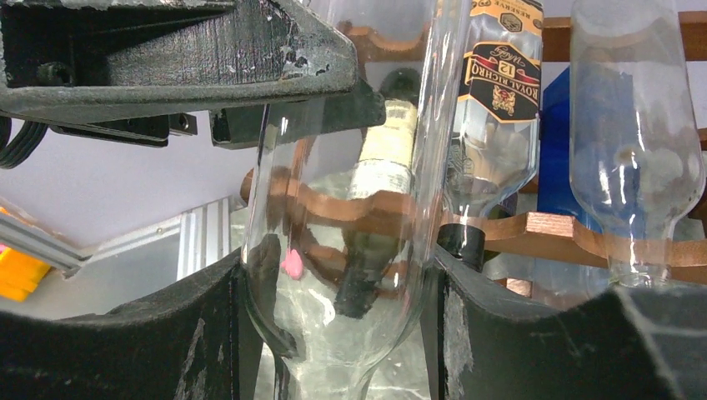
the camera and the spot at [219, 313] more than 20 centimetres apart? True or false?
false
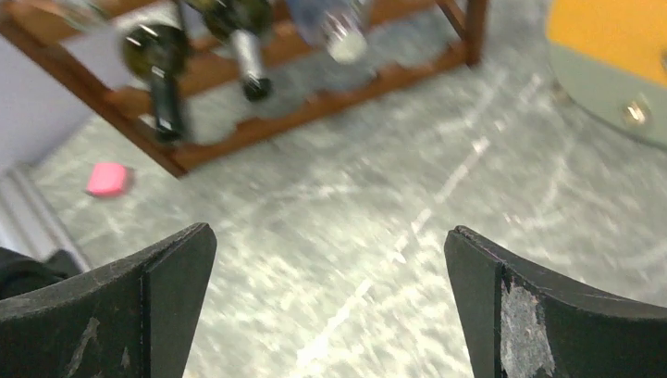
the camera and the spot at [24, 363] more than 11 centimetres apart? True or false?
false
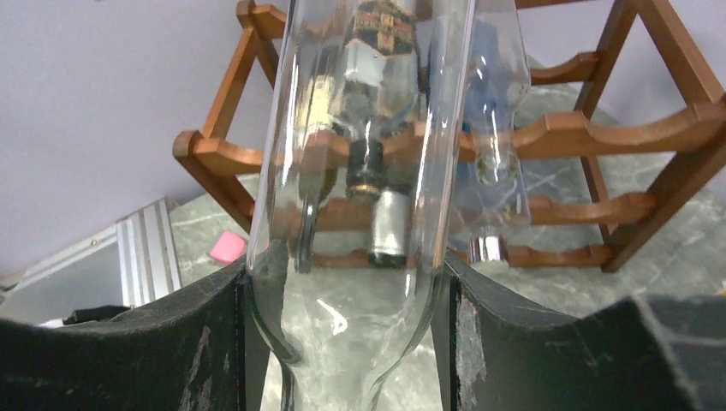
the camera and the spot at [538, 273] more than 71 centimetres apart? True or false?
false
